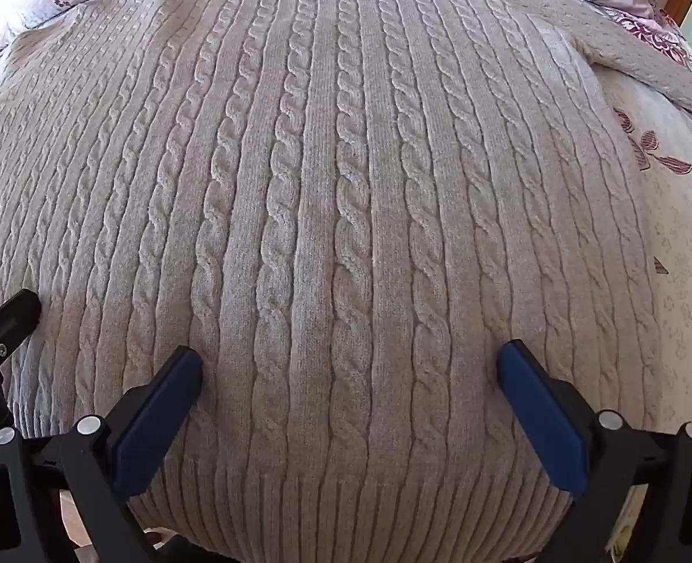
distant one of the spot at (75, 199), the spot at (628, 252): The spot at (75, 199)
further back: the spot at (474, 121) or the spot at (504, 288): The spot at (474, 121)
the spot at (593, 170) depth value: 122 millimeters
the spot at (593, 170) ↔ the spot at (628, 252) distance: 40 millimeters
